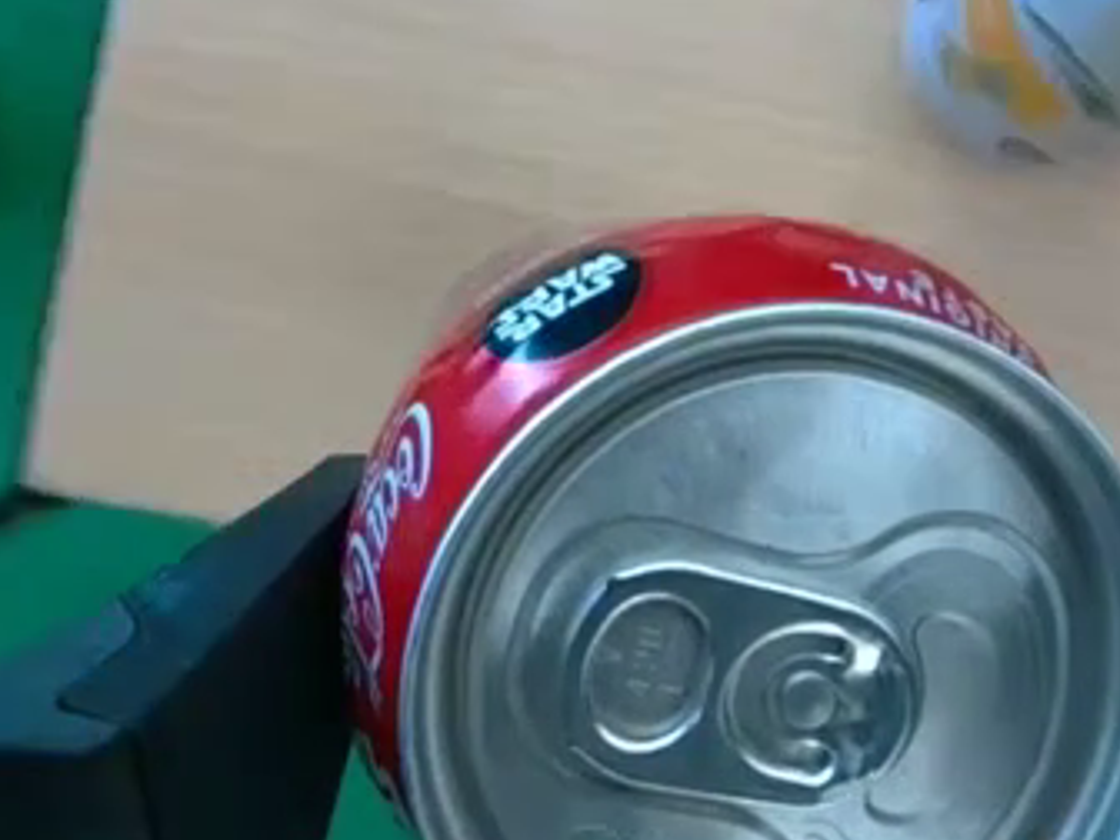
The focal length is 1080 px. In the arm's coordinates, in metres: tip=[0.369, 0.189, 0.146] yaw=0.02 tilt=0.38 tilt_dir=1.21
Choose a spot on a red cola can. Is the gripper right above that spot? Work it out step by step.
Red cola can: at (758, 588)
Spot straight below the gripper: (716, 509)
Offset right in the image ≈ -0.006 m (measured in the arm's xy plane; from this camera angle, the point appears right of the landing spot)
Offset up in the image ≈ 0.000 m
Image right, in the arm's axes = (cos(yaw), sin(yaw)) = (cos(0.02), sin(0.02)) = (1.000, 0.020)
Image up, in the arm's axes = (-sin(yaw), cos(yaw)) = (-0.020, 1.000)
Move = offset right × image right + offset up × image up = -0.006 × (1.000, 0.020) + 0.000 × (-0.020, 1.000) = (-0.006, 0.000) m
New position = tip + move = (0.369, 0.189) + (-0.006, 0.000) = (0.363, 0.189) m
Length of the move = √((-0.006)² + 0.000²) = 0.006 m
Lined up (within 0.02 m)? 0.006 < 0.02, so yes
